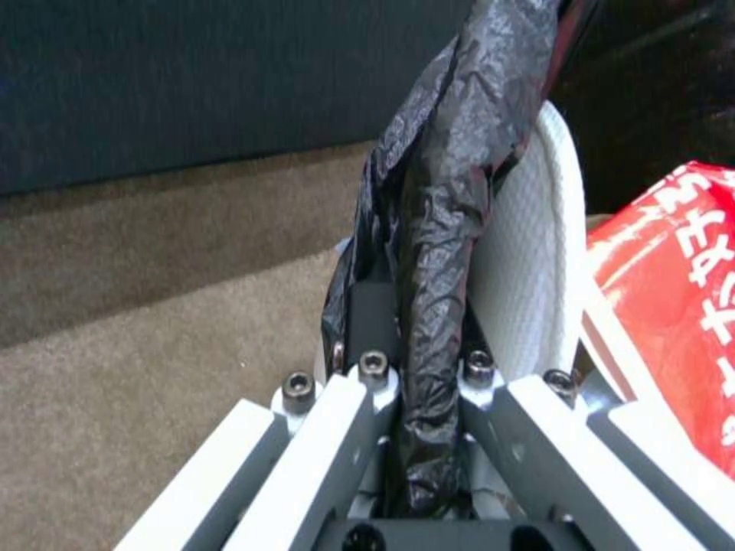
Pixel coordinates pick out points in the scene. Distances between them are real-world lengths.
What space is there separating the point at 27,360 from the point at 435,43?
0.479 m

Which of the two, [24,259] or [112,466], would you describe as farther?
[24,259]

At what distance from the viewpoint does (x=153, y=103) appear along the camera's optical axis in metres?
0.261

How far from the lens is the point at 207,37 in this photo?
25.0cm

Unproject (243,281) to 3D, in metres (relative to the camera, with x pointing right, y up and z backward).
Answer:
(-0.164, -0.008, -0.503)

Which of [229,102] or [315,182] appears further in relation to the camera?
[315,182]

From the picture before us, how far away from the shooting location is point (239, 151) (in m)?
0.323

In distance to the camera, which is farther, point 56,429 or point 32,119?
point 56,429

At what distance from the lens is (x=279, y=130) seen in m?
0.329

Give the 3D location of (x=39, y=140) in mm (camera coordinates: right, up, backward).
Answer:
(-210, 64, -239)

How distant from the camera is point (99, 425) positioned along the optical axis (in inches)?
15.19

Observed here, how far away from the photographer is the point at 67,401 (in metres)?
0.385

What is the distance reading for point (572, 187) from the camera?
0.352 feet

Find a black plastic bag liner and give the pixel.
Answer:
(437, 230)

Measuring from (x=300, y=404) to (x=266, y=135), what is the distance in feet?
0.883

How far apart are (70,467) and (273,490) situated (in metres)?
0.423

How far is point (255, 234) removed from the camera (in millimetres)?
537

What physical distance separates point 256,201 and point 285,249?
74mm
